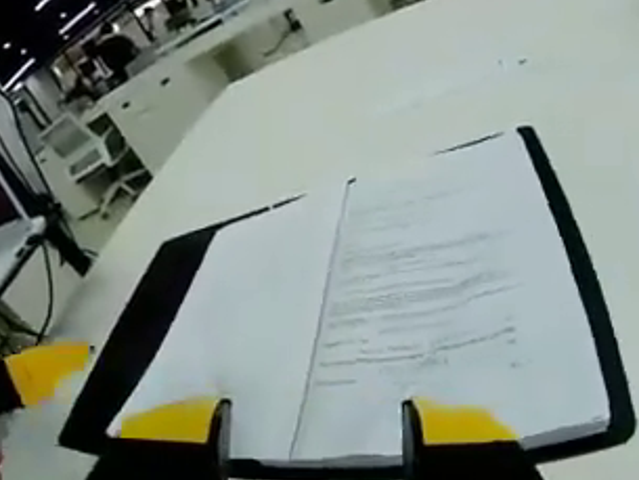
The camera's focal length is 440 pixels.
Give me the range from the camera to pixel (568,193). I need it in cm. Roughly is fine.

Pixel (568,193) sits about 31 centimetres away.

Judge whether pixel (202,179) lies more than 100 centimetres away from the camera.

No

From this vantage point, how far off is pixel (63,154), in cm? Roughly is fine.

About 300 centimetres.

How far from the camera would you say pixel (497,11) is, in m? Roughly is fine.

Pixel (497,11) sits about 0.69 metres away.

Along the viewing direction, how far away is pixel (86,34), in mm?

Pixel (86,34) sits about 4828 millimetres away.

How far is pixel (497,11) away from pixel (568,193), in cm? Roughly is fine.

Around 56 centimetres.

